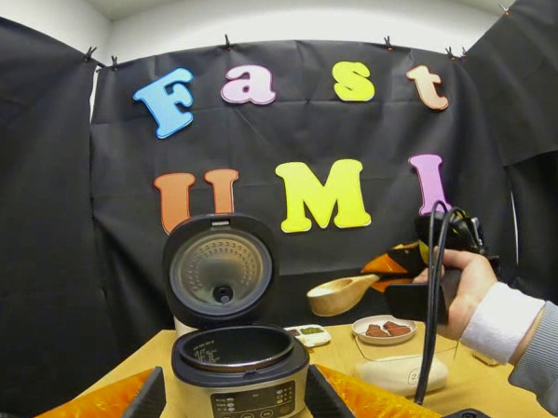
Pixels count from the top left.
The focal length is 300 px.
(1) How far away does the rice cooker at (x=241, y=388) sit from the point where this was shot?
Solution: 320 mm
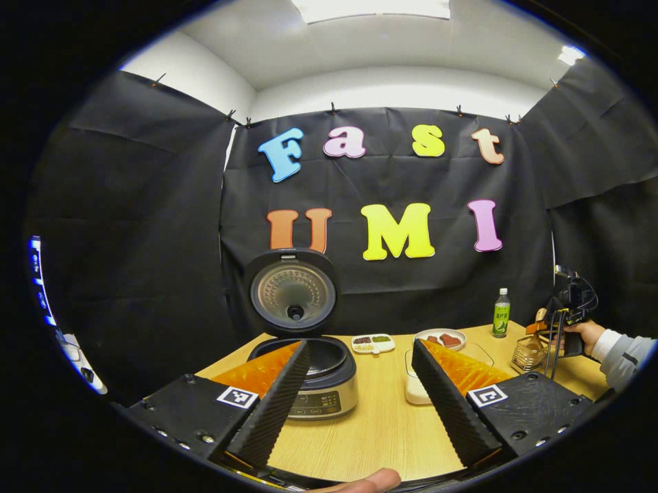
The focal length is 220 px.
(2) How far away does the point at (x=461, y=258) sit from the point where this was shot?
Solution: 836 mm
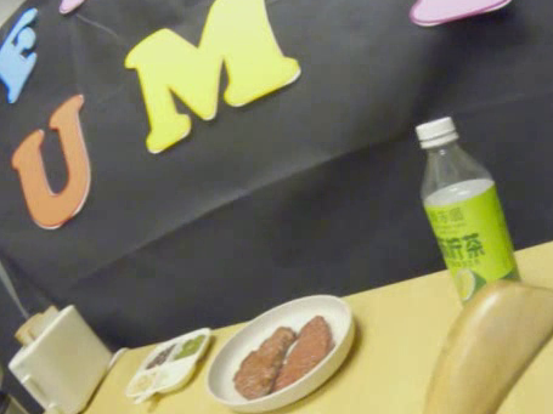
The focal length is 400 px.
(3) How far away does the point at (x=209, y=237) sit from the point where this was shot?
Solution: 773 mm
